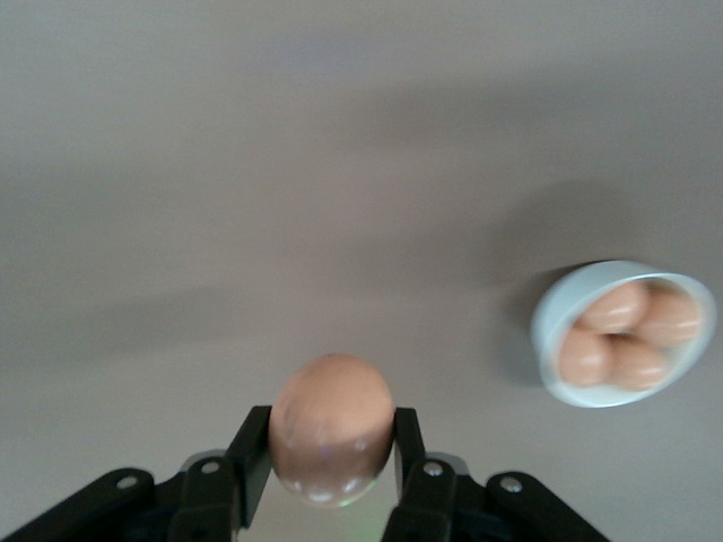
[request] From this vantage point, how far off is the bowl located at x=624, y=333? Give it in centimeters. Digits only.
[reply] 32.1
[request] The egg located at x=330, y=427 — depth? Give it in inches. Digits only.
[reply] 5.3
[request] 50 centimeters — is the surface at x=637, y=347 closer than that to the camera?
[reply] yes
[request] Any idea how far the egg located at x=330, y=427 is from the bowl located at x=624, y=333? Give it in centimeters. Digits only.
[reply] 27.5
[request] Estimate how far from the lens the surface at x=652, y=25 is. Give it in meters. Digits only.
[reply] 0.257
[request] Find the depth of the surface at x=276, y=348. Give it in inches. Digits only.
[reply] 13.1
